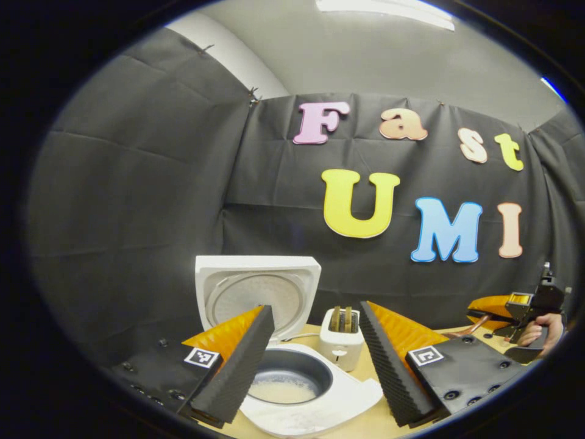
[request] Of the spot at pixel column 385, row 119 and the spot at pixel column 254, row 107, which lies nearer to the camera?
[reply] The spot at pixel column 385, row 119.
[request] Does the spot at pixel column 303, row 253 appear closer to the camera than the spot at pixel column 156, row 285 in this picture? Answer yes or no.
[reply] No.
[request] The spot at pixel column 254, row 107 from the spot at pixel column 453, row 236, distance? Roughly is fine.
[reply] 1429 mm.
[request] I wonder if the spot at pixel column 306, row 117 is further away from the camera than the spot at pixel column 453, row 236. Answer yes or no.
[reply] Yes.
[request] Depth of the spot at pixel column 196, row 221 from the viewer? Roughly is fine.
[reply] 822 mm.
